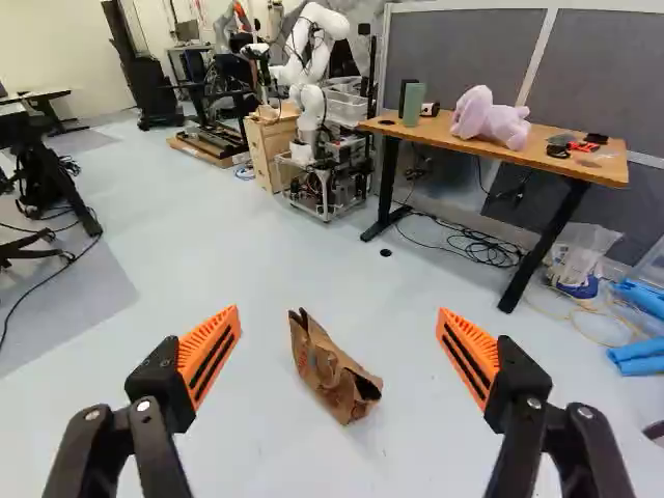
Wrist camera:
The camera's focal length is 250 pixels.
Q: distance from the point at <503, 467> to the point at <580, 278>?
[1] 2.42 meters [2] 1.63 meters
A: [2]
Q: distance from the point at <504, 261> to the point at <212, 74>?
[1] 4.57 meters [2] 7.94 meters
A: [1]
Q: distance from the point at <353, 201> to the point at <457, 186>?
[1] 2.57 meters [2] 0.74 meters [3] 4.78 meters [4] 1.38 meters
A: [2]
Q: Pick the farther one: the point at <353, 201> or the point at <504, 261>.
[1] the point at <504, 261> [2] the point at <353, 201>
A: [2]
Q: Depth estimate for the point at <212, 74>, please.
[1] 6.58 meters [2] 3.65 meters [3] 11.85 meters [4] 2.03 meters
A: [2]
